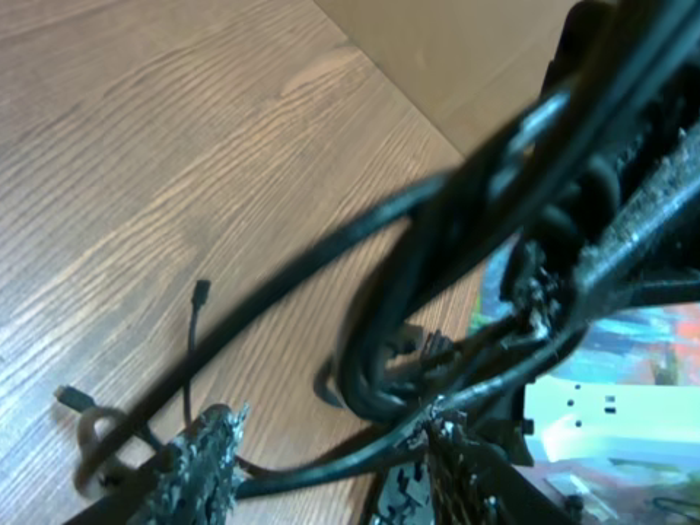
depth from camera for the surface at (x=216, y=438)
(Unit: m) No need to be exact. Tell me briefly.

Close to 0.08 m.

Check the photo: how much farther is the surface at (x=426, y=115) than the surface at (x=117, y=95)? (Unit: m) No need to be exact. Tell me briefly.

It's 0.37 m farther away.

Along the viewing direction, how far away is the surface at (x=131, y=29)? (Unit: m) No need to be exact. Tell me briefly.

Approximately 0.56 m.

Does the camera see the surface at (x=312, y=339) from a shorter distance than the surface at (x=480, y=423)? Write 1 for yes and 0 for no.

0

